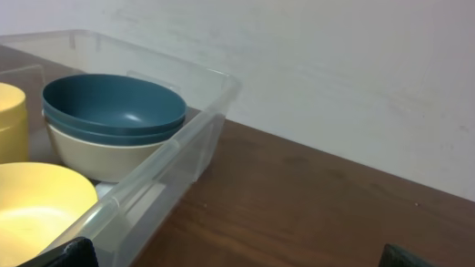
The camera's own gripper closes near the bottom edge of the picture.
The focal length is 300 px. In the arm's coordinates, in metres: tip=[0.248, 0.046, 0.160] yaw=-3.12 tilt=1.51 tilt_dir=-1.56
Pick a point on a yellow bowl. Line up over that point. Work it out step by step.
Yellow bowl: pixel (15, 202)
Going straight down, the gripper lands: below the image
Error right in the image ≈ -0.177 m
Error up in the image ≈ 0.143 m
Image right, in the arm's axes = (cos(yaw), sin(yaw)) = (cos(-3.12), sin(-3.12)) = (-1.000, -0.022)
Image up, in the arm's axes = (-sin(yaw), cos(yaw)) = (0.022, -1.000)
Move = error right * image right + error up * image up = -0.177 * (-1.000, -0.022) + 0.143 * (0.022, -1.000) = (0.180, -0.139) m
Goal = tip + move = (0.248, 0.046) + (0.180, -0.139) = (0.428, -0.093) m
Length of the move = sqrt(0.180^2 + (-0.139)^2) = 0.227 m
Lined up to begin with (within 0.02 m)? 0.227 >= 0.02, so no
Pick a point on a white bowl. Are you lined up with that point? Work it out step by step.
White bowl: pixel (105, 162)
Going straight down, the gripper lands: below the image
Error right in the image ≈ -0.123 m
Error up in the image ≈ 0.212 m
Image right, in the arm's axes = (cos(yaw), sin(yaw)) = (cos(-3.12), sin(-3.12)) = (-1.000, -0.022)
Image up, in the arm's axes = (-sin(yaw), cos(yaw)) = (0.022, -1.000)
Move = error right * image right + error up * image up = -0.123 * (-1.000, -0.022) + 0.212 * (0.022, -1.000) = (0.128, -0.209) m
Goal = tip + move = (0.248, 0.046) + (0.128, -0.209) = (0.376, -0.163) m
Length of the move = sqrt(0.128^2 + (-0.209)^2) = 0.245 m
Lined up (within 0.02 m)? 0.245 >= 0.02, so no
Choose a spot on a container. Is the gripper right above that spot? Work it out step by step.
Container: pixel (24, 59)
Going straight down, the gripper lands: below the image
Error right in the image ≈ -0.257 m
Error up in the image ≈ 0.305 m
Image right, in the arm's axes = (cos(yaw), sin(yaw)) = (cos(-3.12), sin(-3.12)) = (-1.000, -0.022)
Image up, in the arm's axes = (-sin(yaw), cos(yaw)) = (0.022, -1.000)
Move = error right * image right + error up * image up = -0.257 * (-1.000, -0.022) + 0.305 * (0.022, -1.000) = (0.264, -0.299) m
Goal = tip + move = (0.248, 0.046) + (0.264, -0.299) = (0.512, -0.253) m
Length of the move = sqrt(0.264^2 + (-0.299)^2) = 0.399 m
Lined up (within 0.02 m)? 0.399 >= 0.02, so no
